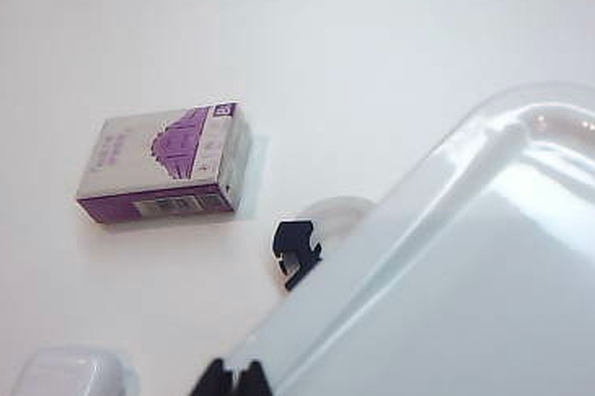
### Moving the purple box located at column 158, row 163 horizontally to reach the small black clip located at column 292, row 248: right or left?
right

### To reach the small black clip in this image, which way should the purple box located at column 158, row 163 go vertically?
down

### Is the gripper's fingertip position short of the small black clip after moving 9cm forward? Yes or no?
Yes

